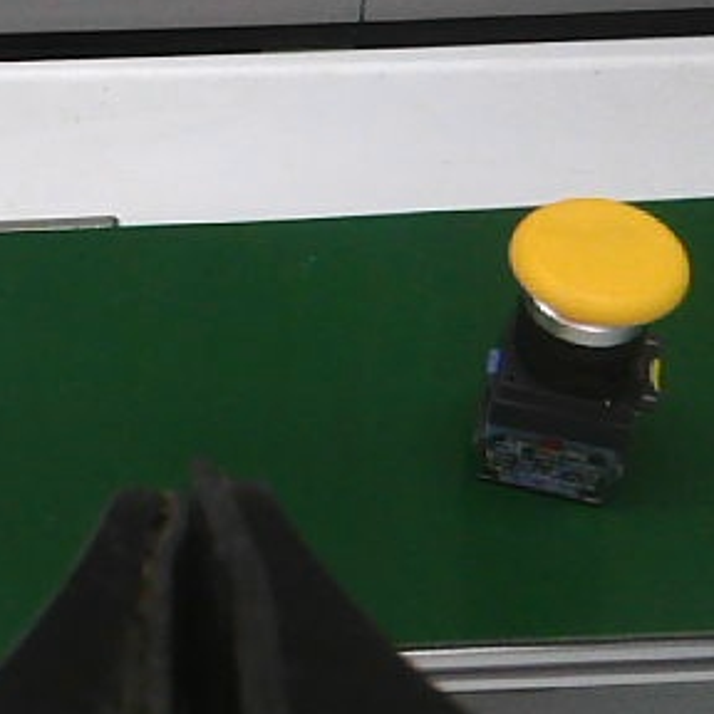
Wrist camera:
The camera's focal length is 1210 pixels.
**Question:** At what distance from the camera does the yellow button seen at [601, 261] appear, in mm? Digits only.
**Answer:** 271

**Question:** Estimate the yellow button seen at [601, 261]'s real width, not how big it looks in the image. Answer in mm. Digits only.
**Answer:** 37

